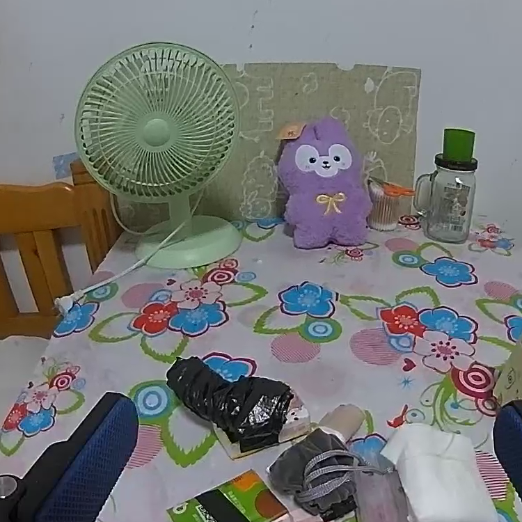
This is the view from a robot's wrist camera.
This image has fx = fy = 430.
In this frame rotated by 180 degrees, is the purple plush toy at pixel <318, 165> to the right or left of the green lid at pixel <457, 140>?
right
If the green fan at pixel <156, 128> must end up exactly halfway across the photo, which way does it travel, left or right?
right
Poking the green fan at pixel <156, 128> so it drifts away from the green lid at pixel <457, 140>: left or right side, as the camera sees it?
right
